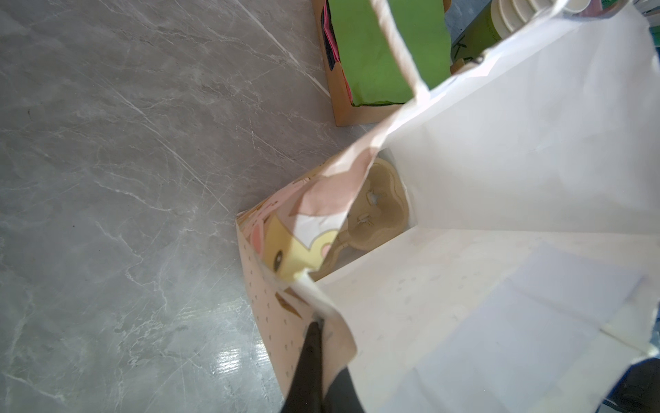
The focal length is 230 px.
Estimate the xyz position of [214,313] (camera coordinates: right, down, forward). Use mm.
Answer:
(-133, 127, 285)

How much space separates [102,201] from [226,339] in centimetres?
20.9

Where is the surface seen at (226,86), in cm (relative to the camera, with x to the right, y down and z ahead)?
(-13.1, -14.9, 31.6)

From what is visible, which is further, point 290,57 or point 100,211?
point 290,57

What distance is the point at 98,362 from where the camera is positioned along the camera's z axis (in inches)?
9.89

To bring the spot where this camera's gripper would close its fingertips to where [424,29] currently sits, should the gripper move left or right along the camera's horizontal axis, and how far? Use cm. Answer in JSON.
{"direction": "right", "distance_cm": 15.8}

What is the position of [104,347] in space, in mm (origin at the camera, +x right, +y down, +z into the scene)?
(-240, 149, 254)

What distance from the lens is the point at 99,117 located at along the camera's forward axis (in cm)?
27.3

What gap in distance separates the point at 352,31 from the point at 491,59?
0.307 metres

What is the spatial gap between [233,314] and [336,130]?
10.90 inches

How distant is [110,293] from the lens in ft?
0.852

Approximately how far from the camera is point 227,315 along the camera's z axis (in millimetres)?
289

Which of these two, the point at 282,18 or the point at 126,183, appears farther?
the point at 282,18

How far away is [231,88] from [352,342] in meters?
0.336

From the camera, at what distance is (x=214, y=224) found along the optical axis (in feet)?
0.967

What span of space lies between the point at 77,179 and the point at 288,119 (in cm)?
25.4

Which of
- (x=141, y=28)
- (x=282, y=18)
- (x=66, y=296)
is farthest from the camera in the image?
(x=282, y=18)

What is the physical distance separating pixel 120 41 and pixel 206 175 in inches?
7.27

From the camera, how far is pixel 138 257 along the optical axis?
0.886ft

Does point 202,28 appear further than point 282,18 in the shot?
No

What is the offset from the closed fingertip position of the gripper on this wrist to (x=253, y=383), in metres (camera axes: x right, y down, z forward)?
(-0.086, 0.161, 0.194)

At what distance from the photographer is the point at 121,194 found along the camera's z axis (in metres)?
0.271

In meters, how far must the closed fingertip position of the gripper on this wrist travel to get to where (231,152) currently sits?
0.271

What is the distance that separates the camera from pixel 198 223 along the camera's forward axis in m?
0.290

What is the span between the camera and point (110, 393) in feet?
0.826

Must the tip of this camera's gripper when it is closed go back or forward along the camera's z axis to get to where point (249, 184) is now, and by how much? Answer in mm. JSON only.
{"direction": "forward", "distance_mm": 216}

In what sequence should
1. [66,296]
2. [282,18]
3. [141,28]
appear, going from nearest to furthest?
[66,296] < [141,28] < [282,18]
